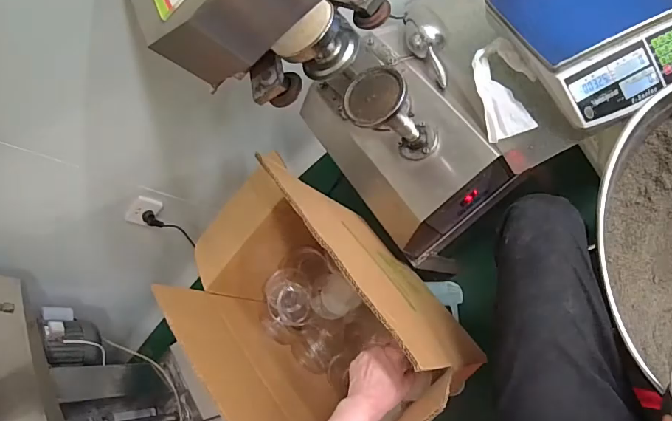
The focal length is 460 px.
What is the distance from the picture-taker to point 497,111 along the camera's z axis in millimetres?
708

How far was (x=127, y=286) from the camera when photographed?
1.316 meters

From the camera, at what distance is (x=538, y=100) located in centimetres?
70.9

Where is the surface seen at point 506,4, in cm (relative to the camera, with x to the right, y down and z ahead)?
(25.5, -35.4, 66.7)

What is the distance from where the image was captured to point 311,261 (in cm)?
90.9

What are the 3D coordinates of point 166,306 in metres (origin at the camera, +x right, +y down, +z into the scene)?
(-0.277, 0.137, 0.685)

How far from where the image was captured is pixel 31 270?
3.716 feet

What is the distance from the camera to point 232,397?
1.979 ft

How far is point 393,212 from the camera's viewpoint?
812mm

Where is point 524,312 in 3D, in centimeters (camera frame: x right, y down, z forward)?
(20.2, 10.7, 45.3)

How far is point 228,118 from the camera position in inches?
45.06

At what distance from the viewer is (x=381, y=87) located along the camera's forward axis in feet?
2.103
